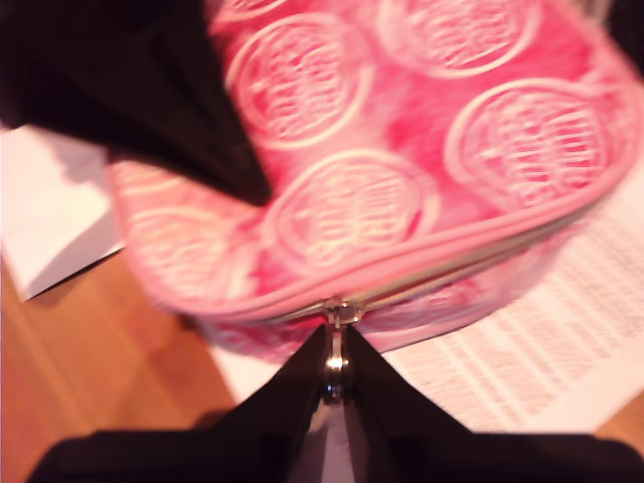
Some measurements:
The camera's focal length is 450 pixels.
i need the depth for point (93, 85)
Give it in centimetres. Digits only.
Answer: 13.8
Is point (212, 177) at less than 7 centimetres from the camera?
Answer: no
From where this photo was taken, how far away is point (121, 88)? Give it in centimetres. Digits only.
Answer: 13.9
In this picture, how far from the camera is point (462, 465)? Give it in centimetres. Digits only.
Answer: 5.2
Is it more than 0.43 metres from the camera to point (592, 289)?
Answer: no
